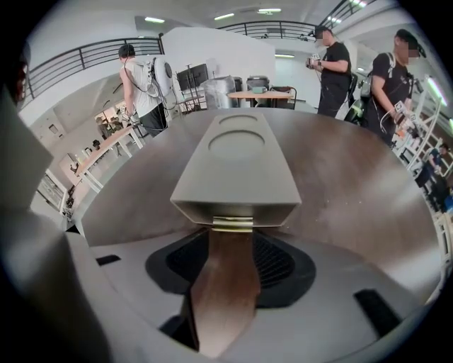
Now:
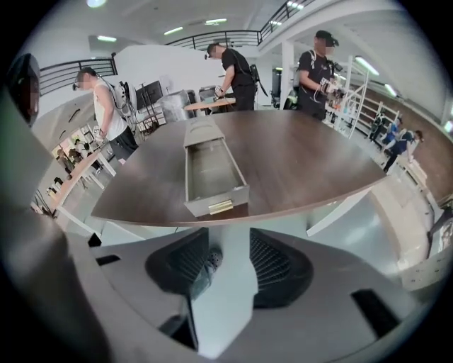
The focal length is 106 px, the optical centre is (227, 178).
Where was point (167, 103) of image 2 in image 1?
[211, 87]
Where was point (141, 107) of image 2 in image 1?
[185, 88]
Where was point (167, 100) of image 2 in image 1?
[211, 84]
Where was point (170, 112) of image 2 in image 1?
[213, 97]
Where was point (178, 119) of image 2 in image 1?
[220, 106]
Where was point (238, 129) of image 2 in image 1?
[304, 146]
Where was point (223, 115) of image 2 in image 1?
[276, 111]
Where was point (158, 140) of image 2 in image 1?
[178, 133]
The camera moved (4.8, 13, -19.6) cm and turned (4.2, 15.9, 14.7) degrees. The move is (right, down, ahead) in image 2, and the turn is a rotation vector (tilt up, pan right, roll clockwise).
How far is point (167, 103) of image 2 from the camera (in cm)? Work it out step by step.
Same point in image 1: (211, 87)
Lens distortion: too large to triangulate
Depth by eye ~ 202.3 cm
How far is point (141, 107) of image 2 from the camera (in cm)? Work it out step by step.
Same point in image 1: (185, 88)
Lens distortion: too large to triangulate
Depth by eye ~ 278.5 cm
